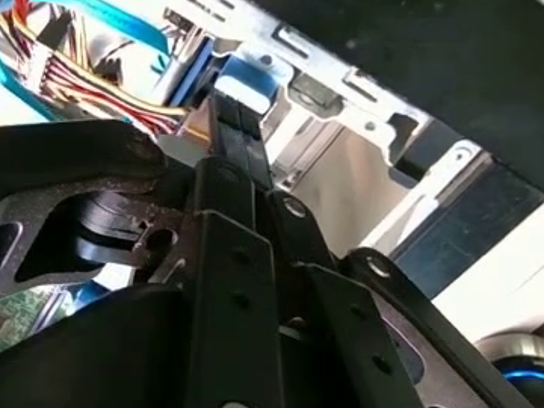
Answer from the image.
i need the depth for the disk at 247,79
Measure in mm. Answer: Approx. 168 millimeters.
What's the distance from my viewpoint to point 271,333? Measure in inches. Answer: Approx. 3.3 inches.
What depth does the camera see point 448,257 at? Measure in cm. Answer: Approx. 18.2 centimeters.
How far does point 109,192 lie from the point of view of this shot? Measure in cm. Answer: Approx. 10.9 centimeters.
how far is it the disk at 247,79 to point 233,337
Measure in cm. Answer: Approx. 10.4 centimeters.
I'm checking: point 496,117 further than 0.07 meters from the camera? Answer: Yes.
